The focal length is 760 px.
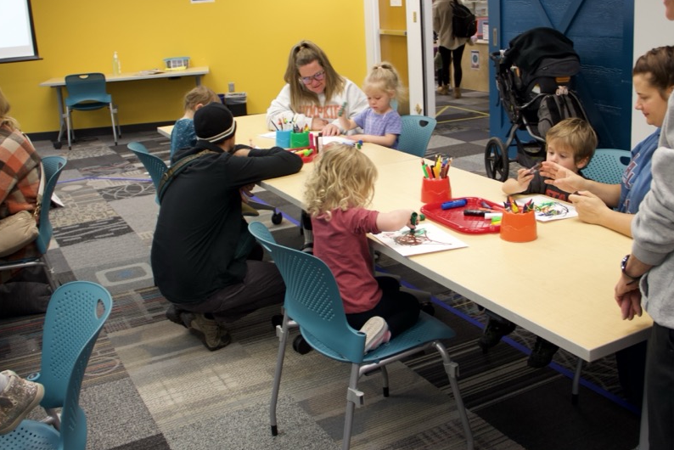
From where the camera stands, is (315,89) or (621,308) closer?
(621,308)

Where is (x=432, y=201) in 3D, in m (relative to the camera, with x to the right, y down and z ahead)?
(0.35, -0.09, 2.79)

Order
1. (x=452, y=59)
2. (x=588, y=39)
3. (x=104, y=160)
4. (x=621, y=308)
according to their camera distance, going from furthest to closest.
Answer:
(x=452, y=59), (x=104, y=160), (x=588, y=39), (x=621, y=308)

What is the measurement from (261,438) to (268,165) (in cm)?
117

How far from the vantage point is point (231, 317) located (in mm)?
3388

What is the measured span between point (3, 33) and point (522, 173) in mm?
6836

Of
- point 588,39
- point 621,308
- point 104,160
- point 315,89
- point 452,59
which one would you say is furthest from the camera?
point 452,59

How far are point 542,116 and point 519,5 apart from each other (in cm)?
158

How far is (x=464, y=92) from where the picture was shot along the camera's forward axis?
10.4 metres

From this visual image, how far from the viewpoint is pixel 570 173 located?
2.70 metres

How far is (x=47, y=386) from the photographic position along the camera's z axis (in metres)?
2.07

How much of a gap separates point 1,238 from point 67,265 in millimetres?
1255

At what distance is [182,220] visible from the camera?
3166 millimetres

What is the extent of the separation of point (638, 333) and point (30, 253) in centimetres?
281

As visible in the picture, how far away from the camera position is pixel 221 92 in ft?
30.1

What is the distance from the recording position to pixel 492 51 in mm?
6645

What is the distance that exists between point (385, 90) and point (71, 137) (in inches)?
213

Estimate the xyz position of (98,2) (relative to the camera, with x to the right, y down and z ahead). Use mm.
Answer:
(-2676, -2502, 8573)

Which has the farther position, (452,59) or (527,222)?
(452,59)

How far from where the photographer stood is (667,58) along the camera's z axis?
2256 mm

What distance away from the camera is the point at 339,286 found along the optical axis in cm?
244

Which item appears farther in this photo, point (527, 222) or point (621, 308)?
point (527, 222)

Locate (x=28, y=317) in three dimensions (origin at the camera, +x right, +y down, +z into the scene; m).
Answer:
(-1.54, 0.46, 3.90)
